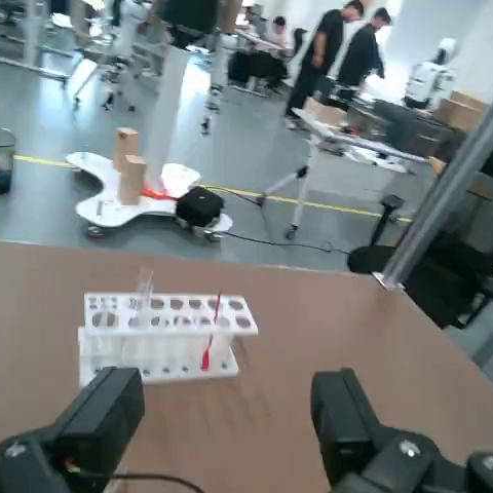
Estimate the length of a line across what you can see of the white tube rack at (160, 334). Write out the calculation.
Actual size ≈ 24.5 cm
Edges: (78, 339), (257, 331)
Size in pixels = √((257 − 78)² + (339 − 331)²) = 179 px
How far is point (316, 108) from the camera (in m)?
2.514
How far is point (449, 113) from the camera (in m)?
3.296
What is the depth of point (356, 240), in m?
3.049
